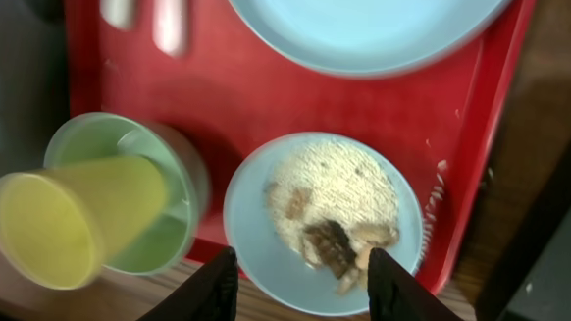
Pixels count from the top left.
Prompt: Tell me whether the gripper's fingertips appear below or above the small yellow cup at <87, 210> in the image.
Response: below

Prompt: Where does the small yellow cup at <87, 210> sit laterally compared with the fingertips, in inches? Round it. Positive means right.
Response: -5

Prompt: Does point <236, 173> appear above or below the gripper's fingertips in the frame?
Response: above

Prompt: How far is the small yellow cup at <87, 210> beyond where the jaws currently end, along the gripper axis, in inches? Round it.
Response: 3

